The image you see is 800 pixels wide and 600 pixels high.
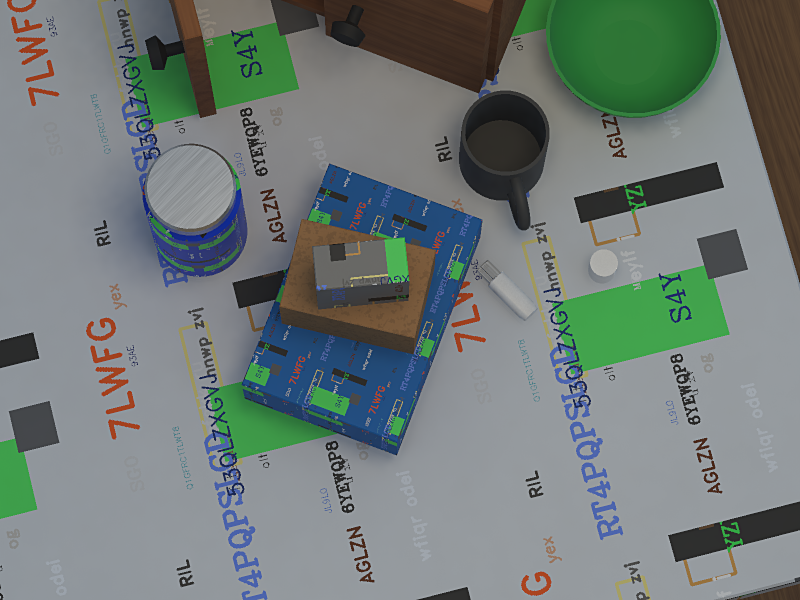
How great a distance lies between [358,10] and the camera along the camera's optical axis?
2.38 meters

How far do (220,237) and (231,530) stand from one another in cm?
23.7

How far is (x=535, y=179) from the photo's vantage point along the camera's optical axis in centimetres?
244.5

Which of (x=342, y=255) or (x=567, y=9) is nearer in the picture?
(x=342, y=255)

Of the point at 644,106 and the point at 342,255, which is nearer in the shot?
the point at 342,255

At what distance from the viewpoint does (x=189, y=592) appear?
2.39 m

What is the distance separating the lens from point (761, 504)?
241.0 centimetres

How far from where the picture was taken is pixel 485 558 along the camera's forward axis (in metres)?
2.40

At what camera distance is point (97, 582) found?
94.18 inches

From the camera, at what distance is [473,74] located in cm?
243.6

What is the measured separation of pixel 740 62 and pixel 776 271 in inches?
40.35

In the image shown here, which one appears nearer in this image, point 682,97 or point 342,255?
point 342,255

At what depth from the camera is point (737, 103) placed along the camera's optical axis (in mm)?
2483

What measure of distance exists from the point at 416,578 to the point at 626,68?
0.45m

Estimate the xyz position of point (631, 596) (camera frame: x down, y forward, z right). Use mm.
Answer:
(232, 2393, 181)

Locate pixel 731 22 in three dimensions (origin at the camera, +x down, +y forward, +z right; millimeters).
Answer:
(-314, 3454, 375)

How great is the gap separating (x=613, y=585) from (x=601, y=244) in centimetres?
27.5
